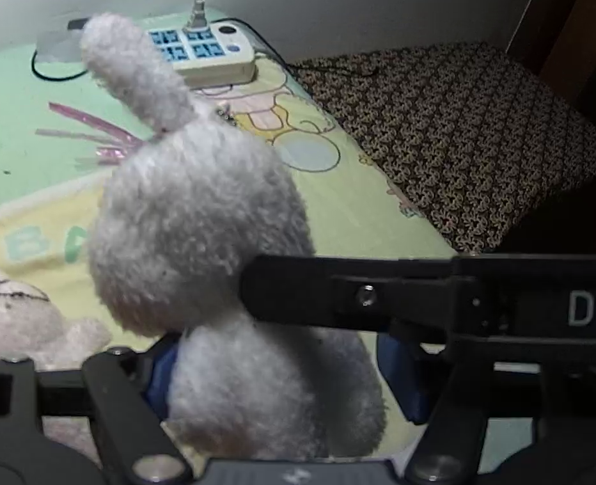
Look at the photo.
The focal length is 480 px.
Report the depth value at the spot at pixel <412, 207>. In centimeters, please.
About 44.0 centimeters from the camera.
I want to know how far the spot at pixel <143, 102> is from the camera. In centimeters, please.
It's roughly 13.1 centimeters from the lens.
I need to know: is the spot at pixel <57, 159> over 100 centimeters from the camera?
no
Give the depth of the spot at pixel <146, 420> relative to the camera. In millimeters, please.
Approximately 74 millimeters.
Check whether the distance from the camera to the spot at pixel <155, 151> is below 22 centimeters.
yes
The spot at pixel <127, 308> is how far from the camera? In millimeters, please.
127 millimeters, roughly.
